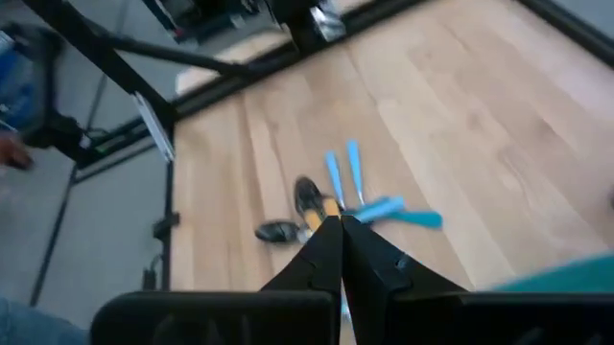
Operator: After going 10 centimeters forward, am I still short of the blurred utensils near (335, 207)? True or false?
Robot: true
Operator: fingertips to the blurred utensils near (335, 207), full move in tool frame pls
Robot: 2.7 centimeters to the right, 14.3 centimeters down, 30.4 centimeters forward
